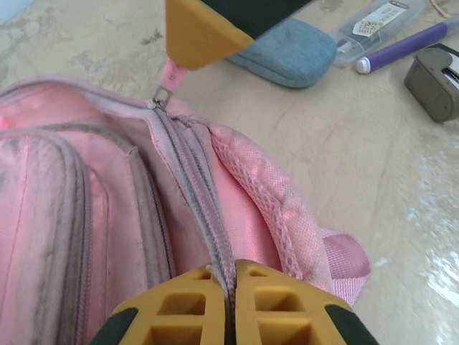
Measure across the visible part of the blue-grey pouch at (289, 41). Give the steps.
Real span ≈ 6.2 cm
Edge pixels: (270, 80), (300, 20)
Span in pixels = √((300 − 270)² + (80 − 20)²) = 67 px
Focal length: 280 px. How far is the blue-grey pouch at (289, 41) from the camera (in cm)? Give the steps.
Depth = focal length × real span ÷ span in pixels = 280 × 6.2 ÷ 67 = 25.9 cm
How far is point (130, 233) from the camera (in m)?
0.12
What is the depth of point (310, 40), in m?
0.25
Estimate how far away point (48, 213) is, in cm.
12.0
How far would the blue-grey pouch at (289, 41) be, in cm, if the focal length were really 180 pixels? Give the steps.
Depth = focal length × real span ÷ span in pixels = 180 × 6.2 ÷ 67 = 16.7 cm
